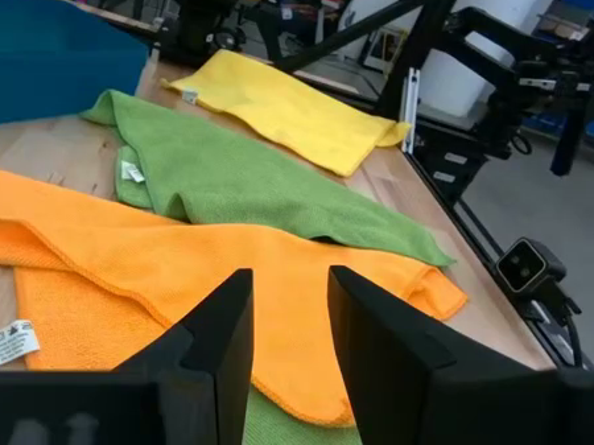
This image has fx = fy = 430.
Operator: Is it the white care label at (9, 343) or the cloth at (223, 180) that is closer to the gripper's fingertips?
Robot: the white care label
Operator: The white care label at (9, 343) doesn't move. Which way, right or left, does the orange towel at (120, 267) need to travel in the image to reach it?
Robot: left
Operator: What is the depth of the cloth at (223, 180) relative to the orange towel at (120, 267), as seen from the camera: closer or farther?
Robot: farther
Operator: To bring the orange towel at (120, 267) over to the white care label at (9, 343), does the robot need to move it down or up in the image?
Robot: down
